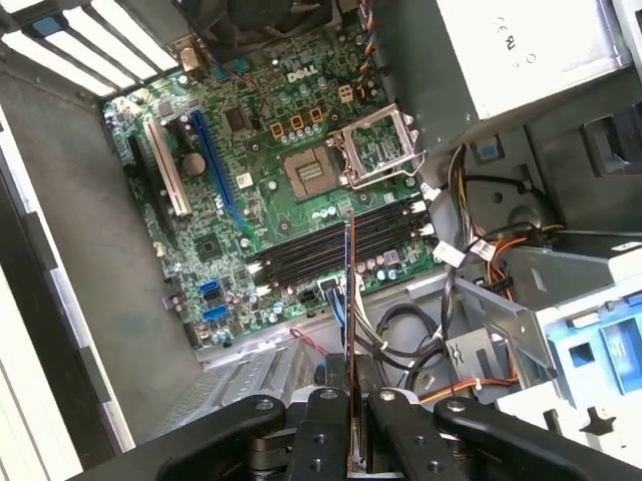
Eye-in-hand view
depth of the point at (207, 438)
Report lengths in cm. ~9.2 cm
How far does the point at (151, 429) lie from the point of view of this shot? Report lengths in cm. ~26.7 cm
As seen in the photo, which lies farther from the camera: the point at (389, 357) or the point at (59, 228)? The point at (389, 357)
What's the z-distance of the point at (168, 318) from the camera? Report lengths in cm. ~34.5 cm
